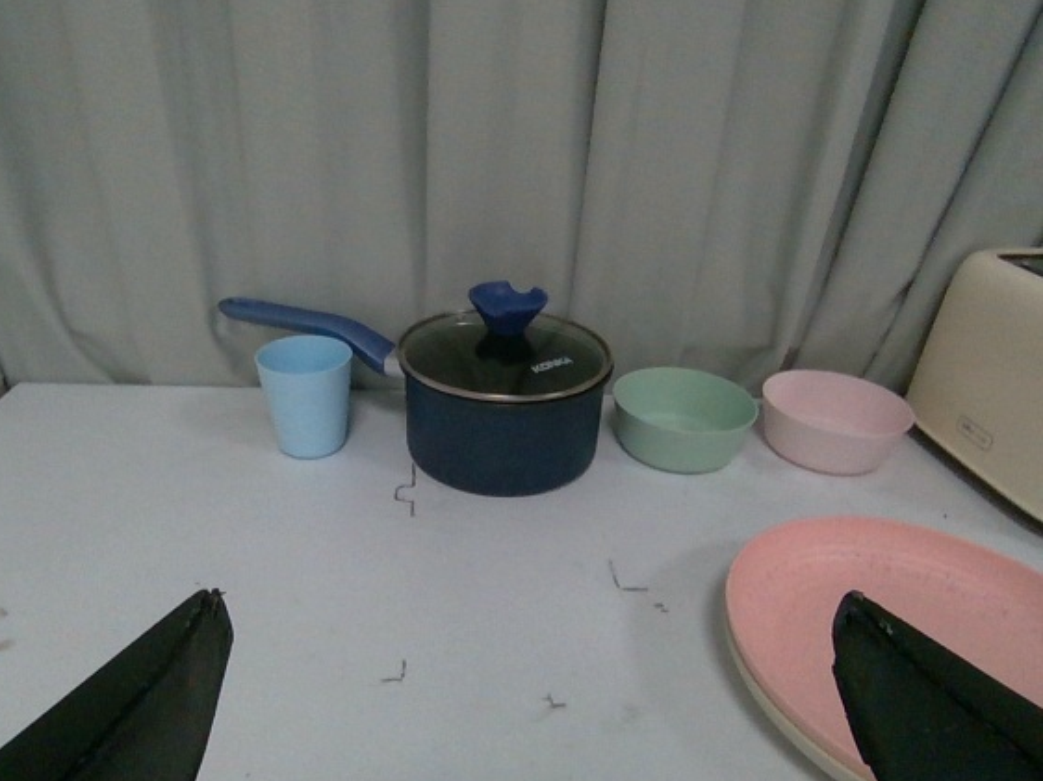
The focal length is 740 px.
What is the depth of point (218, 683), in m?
0.098
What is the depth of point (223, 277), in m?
0.649
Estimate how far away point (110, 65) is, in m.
0.538
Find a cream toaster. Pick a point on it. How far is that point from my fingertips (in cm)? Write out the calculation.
Where the fingertips would meet: pixel (513, 597), depth ~ 10.2 cm
Cream toaster: pixel (997, 357), depth ~ 57.3 cm
Forward = object depth - fingertip depth = 57.3 - 10.2 = 47.1 cm
Right of the fingertips ~ 42.0 cm
Down from the fingertips ~ -8.7 cm
Total distance = sqrt(forward**2 + right**2 + down**2) = sqrt(47.1**2 + 42.0**2 + (-8.7)**2) = 63.7 cm
